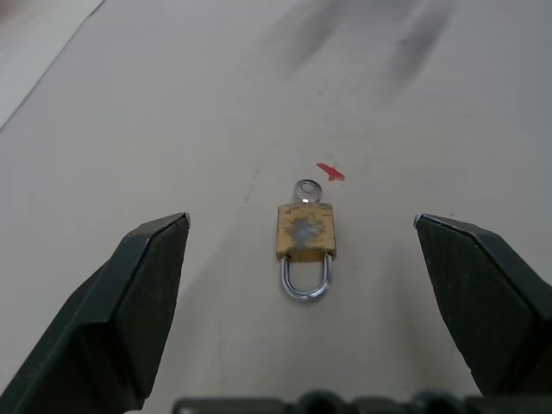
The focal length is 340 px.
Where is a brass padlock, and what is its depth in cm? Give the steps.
Position in the image: (305, 236)
Edges: (277, 240), (335, 240)
Apparent span = 335 - 277 = 58 px
True span ≈ 2.1 cm
Depth = focal length × true span / apparent span = 340 × 2.1 / 58 = 12.3 cm
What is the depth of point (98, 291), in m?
0.06
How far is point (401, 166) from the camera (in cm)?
14.2
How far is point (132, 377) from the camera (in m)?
0.07
